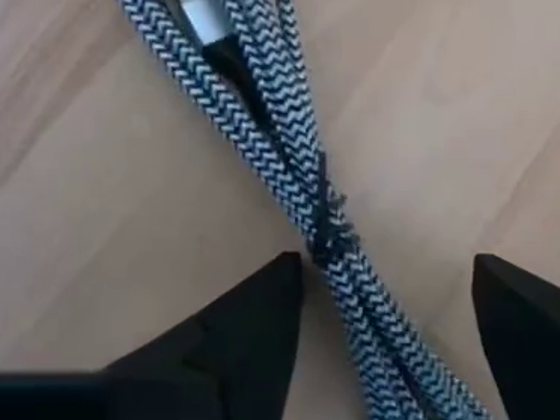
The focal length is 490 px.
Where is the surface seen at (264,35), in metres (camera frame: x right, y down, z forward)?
(-0.003, -0.034, 0.096)

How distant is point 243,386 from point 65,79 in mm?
77

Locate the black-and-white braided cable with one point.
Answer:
(273, 133)

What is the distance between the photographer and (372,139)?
111 millimetres

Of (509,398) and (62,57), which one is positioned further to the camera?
(62,57)

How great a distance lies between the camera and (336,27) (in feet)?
0.365

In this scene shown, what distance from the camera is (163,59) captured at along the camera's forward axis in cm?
9.9

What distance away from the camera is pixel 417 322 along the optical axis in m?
0.110

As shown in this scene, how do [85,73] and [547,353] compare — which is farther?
[85,73]

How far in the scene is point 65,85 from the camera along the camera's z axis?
109 millimetres

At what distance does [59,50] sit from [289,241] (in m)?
0.064

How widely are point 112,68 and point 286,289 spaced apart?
6.1cm

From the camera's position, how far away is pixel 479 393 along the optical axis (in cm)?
11.0

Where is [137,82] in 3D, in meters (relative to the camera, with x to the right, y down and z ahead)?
(-0.029, -0.027, 0.107)

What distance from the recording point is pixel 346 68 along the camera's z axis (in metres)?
0.111

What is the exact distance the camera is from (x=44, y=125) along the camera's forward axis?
4.27 inches
